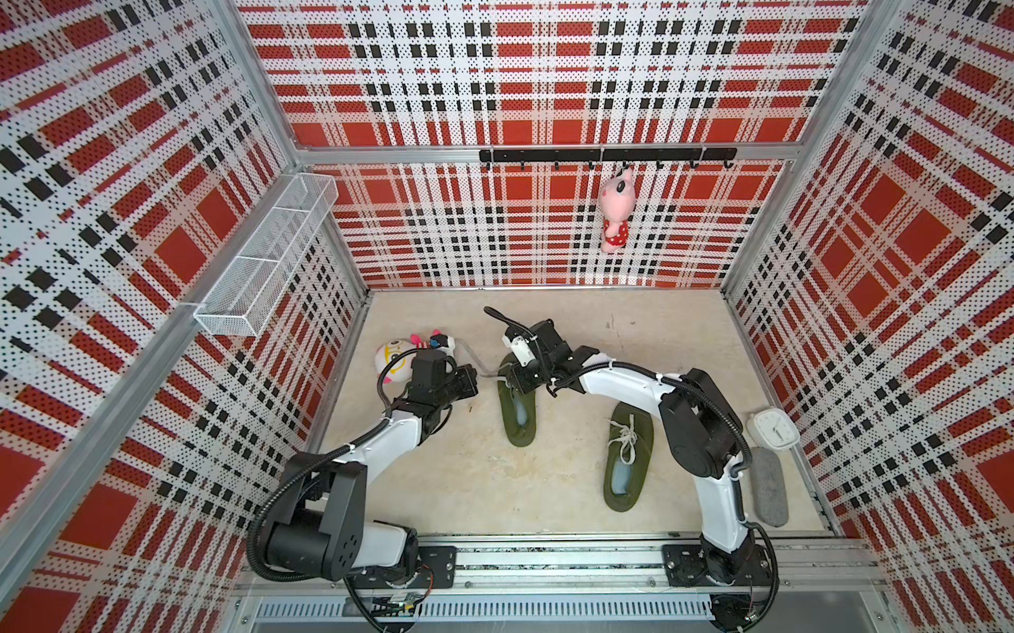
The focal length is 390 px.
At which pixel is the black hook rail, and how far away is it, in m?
(694, 156), 0.908 m
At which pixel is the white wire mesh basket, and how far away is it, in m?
(237, 305), 0.693 m
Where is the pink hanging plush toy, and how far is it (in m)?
(617, 190), 0.919 m
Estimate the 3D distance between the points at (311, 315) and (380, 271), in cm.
27.5
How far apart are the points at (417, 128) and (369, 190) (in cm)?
21.9
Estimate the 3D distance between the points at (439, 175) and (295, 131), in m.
0.33
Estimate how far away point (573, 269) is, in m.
1.26
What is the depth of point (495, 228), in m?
1.12
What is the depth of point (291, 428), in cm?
91.4
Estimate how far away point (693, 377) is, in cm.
55.5
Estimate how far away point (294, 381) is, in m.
0.94
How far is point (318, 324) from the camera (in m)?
1.04
